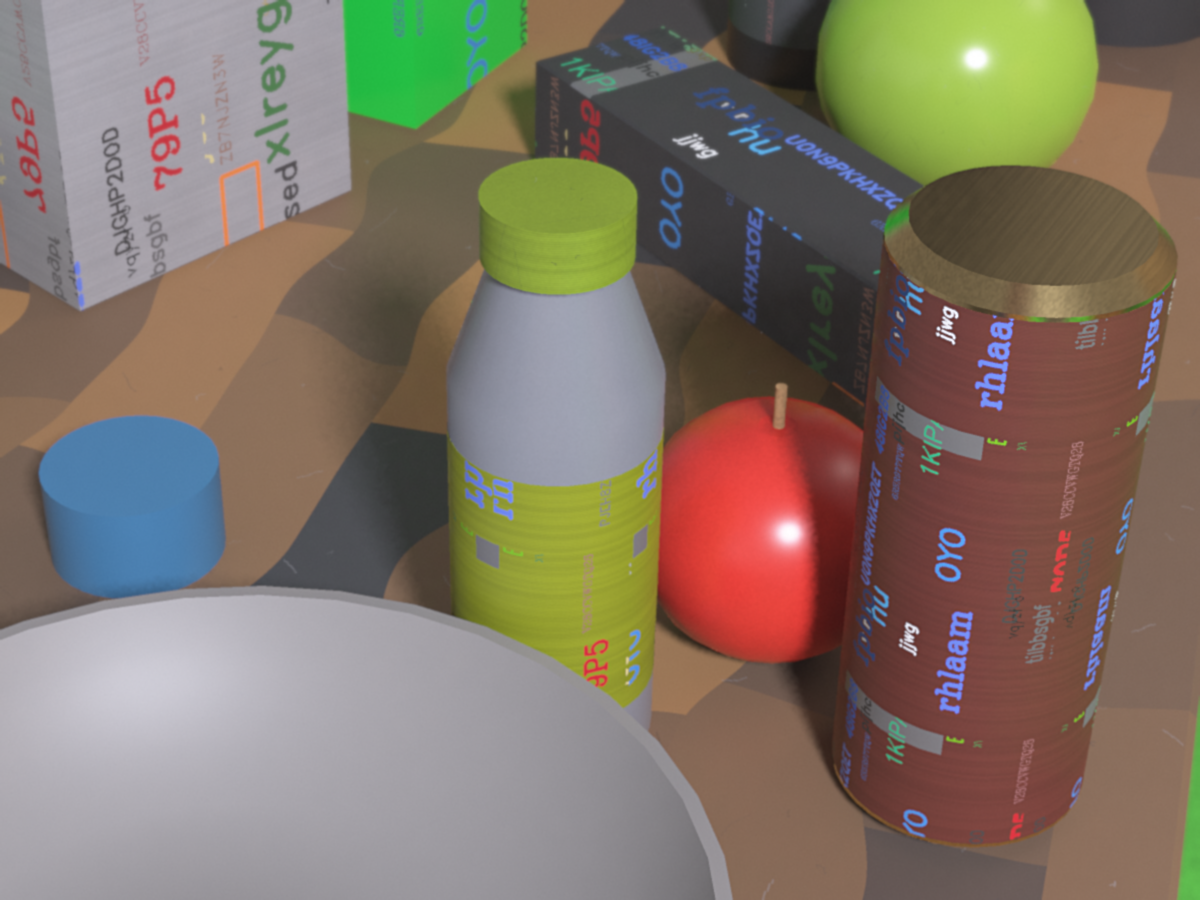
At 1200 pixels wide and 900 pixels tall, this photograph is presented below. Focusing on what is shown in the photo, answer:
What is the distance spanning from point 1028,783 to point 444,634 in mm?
121

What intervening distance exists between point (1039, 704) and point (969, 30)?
0.27 meters

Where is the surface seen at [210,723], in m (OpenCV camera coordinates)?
(-0.080, 0.056, 0.476)

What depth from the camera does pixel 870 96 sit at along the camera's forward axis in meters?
0.67

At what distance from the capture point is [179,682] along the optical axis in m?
0.48

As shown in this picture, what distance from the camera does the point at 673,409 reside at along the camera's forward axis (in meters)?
0.61

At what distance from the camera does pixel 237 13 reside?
0.64m

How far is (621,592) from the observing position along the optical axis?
1.547 feet

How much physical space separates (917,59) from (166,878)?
33.1 centimetres

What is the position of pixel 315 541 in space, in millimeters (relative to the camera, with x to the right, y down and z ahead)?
(-69, 22, 562)

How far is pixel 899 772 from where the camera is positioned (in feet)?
1.54

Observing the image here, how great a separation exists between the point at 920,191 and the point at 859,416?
0.605 ft

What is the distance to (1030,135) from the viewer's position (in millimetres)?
671

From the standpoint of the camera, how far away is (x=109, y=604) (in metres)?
0.47

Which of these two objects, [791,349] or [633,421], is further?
[791,349]

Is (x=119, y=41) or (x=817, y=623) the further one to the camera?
(x=119, y=41)
